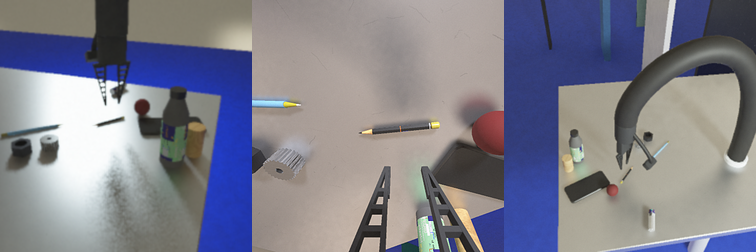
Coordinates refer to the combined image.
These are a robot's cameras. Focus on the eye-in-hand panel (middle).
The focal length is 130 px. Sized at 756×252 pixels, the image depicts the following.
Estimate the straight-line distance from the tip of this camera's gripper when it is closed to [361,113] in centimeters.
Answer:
7.6

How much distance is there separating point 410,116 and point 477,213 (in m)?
0.248

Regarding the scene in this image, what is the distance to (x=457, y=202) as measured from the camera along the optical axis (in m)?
0.217

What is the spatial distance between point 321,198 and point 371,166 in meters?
0.134

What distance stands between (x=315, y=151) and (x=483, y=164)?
0.221m

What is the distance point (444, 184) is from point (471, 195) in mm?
67

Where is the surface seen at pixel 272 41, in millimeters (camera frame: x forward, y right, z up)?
(125, -88, 72)

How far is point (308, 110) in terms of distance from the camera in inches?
6.22

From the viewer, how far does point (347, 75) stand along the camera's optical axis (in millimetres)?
130

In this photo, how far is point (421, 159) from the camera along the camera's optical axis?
175mm

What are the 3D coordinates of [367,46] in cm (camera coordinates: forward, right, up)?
(11.4, -0.8, 6.8)

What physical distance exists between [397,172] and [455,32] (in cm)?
17.4

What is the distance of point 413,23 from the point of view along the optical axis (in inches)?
3.96

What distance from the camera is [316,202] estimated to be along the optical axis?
10.47 inches

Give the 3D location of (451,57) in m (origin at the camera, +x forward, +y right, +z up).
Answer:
(0.108, 0.064, 0.059)

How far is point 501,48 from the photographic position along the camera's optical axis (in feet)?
0.321

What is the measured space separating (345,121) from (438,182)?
15.4 cm

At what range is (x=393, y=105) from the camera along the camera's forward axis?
13.9cm

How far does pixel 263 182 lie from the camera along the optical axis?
248 millimetres
